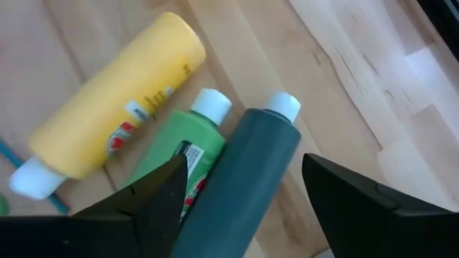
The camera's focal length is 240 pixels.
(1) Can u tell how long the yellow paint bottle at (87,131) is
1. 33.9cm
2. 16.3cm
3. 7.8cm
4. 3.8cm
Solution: 2
